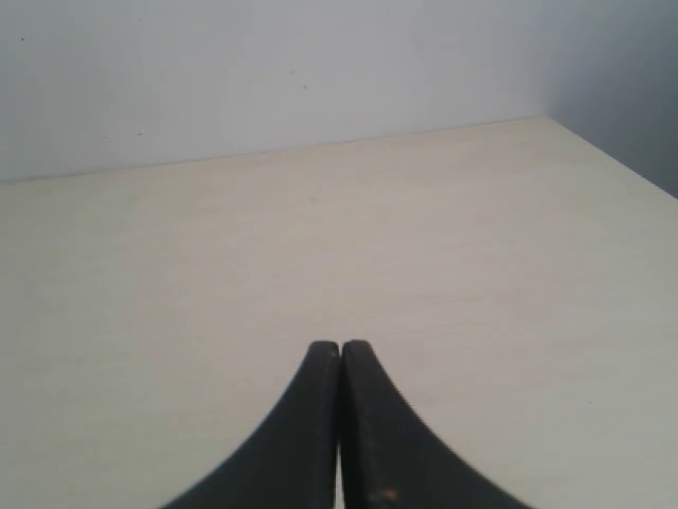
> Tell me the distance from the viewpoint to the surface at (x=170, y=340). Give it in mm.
394 millimetres
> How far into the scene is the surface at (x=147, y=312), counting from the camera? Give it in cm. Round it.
42 centimetres
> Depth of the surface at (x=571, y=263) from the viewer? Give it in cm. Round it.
45 centimetres
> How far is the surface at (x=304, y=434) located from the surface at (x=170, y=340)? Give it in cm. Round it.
34 centimetres
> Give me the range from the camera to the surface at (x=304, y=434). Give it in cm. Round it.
8 centimetres
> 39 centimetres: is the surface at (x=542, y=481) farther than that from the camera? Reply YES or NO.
NO
